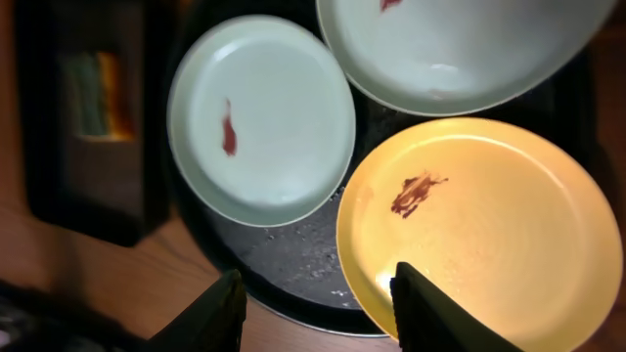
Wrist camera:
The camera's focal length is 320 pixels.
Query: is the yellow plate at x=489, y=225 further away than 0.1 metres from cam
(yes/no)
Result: yes
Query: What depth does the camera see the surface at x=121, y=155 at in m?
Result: 0.361 metres
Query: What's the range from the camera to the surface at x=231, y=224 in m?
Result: 0.326 metres
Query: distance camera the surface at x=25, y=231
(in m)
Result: 0.440 metres
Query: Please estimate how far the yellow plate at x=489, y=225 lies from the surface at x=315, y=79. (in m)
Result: 0.180 metres
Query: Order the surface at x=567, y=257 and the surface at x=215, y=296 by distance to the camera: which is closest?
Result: the surface at x=215, y=296
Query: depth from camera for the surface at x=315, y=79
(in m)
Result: 0.270 metres
